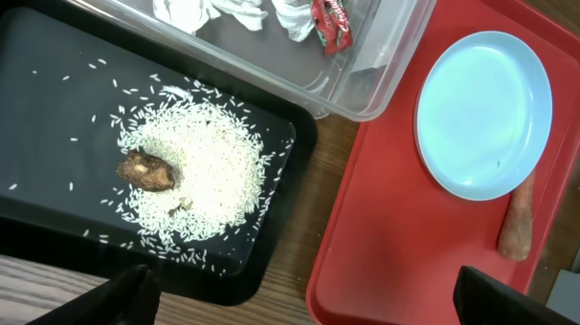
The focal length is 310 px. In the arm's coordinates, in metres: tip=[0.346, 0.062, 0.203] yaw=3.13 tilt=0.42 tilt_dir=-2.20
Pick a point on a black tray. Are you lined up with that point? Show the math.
Black tray: pixel (50, 49)
Spot straight below the gripper: (250, 183)
Gap right in the image: about -0.155 m
Gap up in the image: about 0.112 m
Image right, in the arm's axes = (cos(yaw), sin(yaw)) = (cos(3.13), sin(3.13)) = (-1.000, 0.012)
Image up, in the arm's axes = (-sin(yaw), cos(yaw)) = (-0.012, -1.000)
Move = gap right * image right + gap up * image up = -0.155 * (-1.000, 0.012) + 0.112 * (-0.012, -1.000) = (0.154, -0.114) m
Target = tip + move = (0.346, 0.062) + (0.154, -0.114) = (0.500, -0.052) m
Length of the move = sqrt(0.154^2 + (-0.114)^2) = 0.192 m
Lined up (within 0.02 m)? 0.192 >= 0.02, so no
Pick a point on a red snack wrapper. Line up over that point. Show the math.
Red snack wrapper: pixel (330, 22)
Spot straight below the gripper: (250, 183)
Gap right in the image: about 0.066 m
Gap up in the image: about 0.142 m
Image right, in the arm's axes = (cos(yaw), sin(yaw)) = (cos(3.13), sin(3.13)) = (-1.000, 0.012)
Image up, in the arm's axes = (-sin(yaw), cos(yaw)) = (-0.012, -1.000)
Move = gap right * image right + gap up * image up = 0.066 * (-1.000, 0.012) + 0.142 * (-0.012, -1.000) = (-0.068, -0.141) m
Target = tip + move = (0.346, 0.062) + (-0.068, -0.141) = (0.278, -0.079) m
Length of the move = sqrt((-0.068)^2 + (-0.141)^2) = 0.157 m
Lined up before the move (within 0.02 m)? 0.157 >= 0.02, so no
